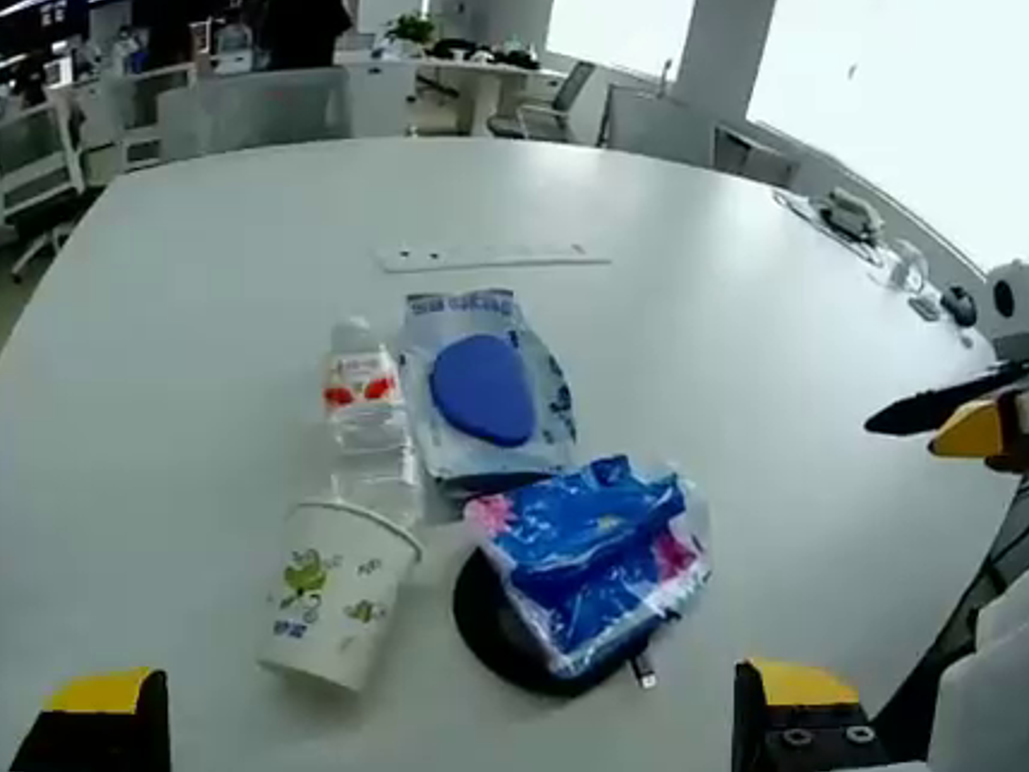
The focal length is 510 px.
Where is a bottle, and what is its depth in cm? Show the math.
Pixel: (375, 478)
Endpoints: (329, 426), (408, 419)
Size in the image = √((408 − 329)² + (426 − 419)²) = 79 px
Real size ≈ 4.8 cm
Depth = focal length × real size ÷ size in the image = 510 × 4.8 ÷ 79 = 31.0 cm
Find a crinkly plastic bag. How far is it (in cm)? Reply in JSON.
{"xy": [598, 550], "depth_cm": 25.7}
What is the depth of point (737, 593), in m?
0.297
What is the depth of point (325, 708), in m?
0.231
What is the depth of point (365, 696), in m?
0.238
